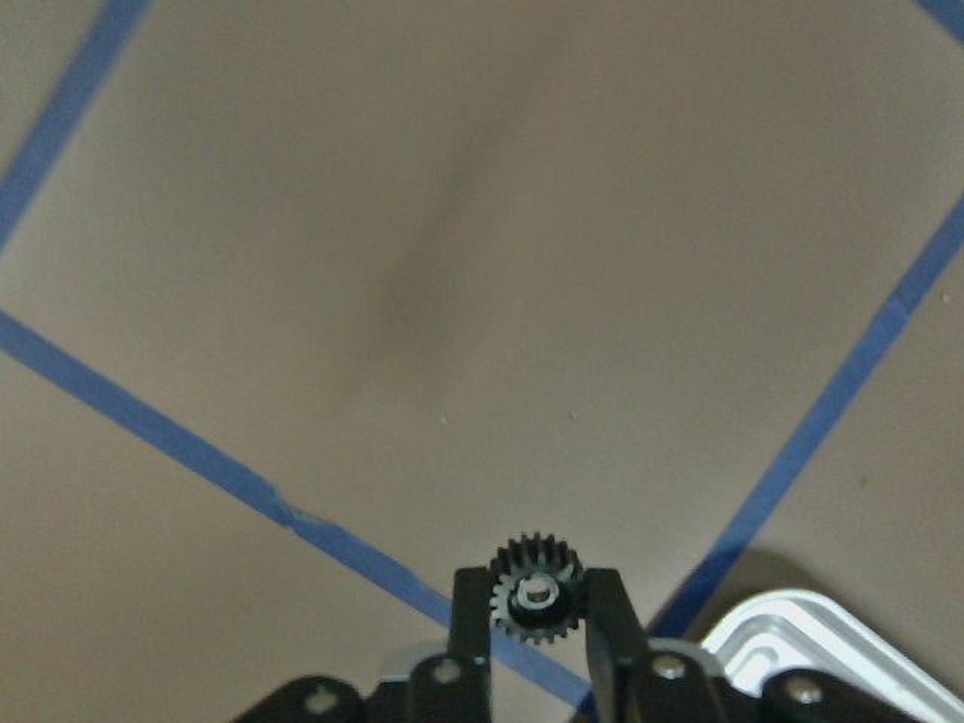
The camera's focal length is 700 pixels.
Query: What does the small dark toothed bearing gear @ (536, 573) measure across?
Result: 1.8 centimetres
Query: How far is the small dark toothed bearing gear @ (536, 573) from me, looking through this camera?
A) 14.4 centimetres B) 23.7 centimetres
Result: A
